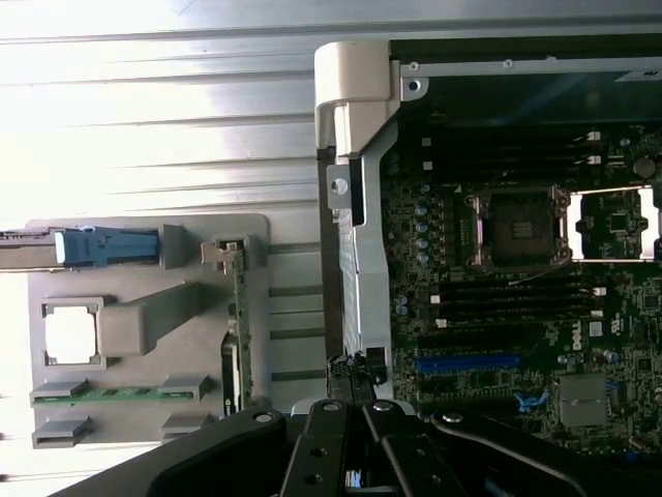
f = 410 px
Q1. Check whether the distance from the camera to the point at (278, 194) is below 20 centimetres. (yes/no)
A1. no

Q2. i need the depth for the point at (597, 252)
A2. 36.7 centimetres

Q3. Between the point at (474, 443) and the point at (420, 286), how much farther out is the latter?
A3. 26.9 centimetres

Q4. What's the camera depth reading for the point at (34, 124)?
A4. 36.8 centimetres

